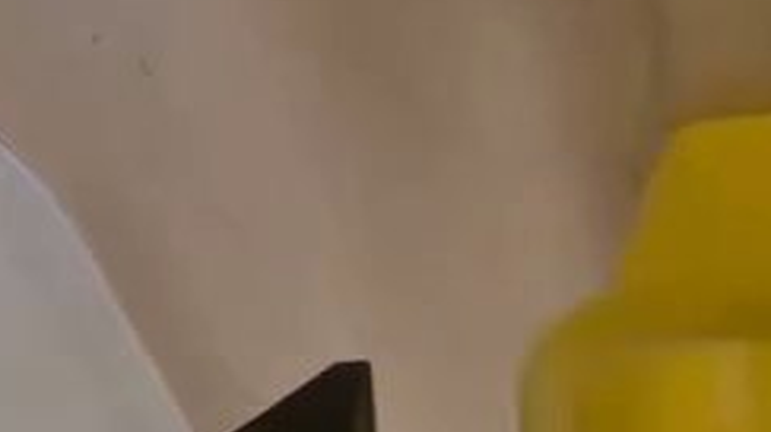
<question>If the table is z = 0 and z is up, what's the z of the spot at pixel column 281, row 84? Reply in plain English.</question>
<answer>It's 0 millimetres up.</answer>
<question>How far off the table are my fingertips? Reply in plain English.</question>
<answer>The drop is 30 millimetres.</answer>
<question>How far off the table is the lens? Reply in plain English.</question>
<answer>The camera is at 116 millimetres.</answer>
